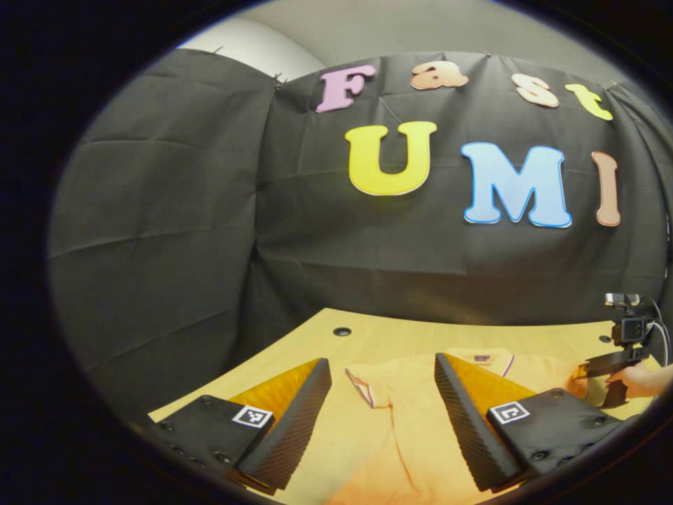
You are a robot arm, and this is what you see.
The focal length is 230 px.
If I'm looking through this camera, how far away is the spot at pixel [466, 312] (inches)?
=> 25.4 inches, roughly.
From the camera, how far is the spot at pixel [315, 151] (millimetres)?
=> It's 889 millimetres away.
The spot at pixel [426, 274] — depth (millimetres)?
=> Around 705 millimetres.
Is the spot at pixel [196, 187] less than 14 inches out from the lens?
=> No.
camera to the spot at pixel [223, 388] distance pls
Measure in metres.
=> The camera is 0.389 metres from the spot at pixel [223, 388].
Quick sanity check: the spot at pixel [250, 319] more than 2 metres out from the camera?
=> No.
